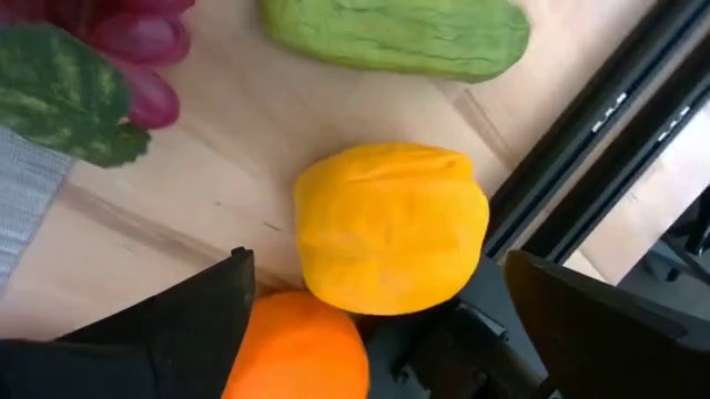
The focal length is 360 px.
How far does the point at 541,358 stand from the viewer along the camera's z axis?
9.1 centimetres

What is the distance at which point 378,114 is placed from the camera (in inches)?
7.16

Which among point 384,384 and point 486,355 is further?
point 384,384

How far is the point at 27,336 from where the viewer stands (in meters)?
0.164

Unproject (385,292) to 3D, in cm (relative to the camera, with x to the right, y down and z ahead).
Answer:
(1.3, 3.7, 14.8)

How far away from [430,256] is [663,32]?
205mm

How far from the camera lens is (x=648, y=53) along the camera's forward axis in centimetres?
21.0

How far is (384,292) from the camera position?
14.8 centimetres

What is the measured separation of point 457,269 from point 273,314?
0.088 meters

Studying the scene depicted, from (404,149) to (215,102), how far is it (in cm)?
8.3

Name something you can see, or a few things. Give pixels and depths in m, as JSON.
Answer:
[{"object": "orange", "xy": [300, 349], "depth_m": 0.159}, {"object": "yellow pepper", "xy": [391, 226], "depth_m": 0.141}, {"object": "cucumber", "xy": [394, 32], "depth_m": 0.134}]

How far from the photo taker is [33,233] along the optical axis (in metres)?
0.149

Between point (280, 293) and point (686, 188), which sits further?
point (686, 188)

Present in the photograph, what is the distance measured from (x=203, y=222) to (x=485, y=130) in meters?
0.160

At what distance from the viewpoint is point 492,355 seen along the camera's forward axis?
0.598 ft

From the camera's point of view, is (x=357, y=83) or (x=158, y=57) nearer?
(x=158, y=57)

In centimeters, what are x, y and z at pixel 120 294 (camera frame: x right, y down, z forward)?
(-11.1, 4.4, 17.1)

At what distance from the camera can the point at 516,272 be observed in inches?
4.05
